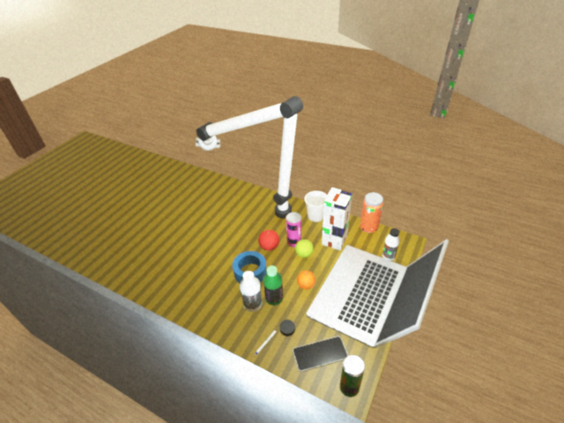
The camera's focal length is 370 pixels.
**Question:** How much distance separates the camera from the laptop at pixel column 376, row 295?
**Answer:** roughly 1.195 m

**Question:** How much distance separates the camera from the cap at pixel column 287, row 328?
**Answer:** roughly 1.117 m

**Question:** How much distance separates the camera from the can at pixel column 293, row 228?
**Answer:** roughly 1.304 m

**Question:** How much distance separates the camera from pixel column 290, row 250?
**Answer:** roughly 1.365 m

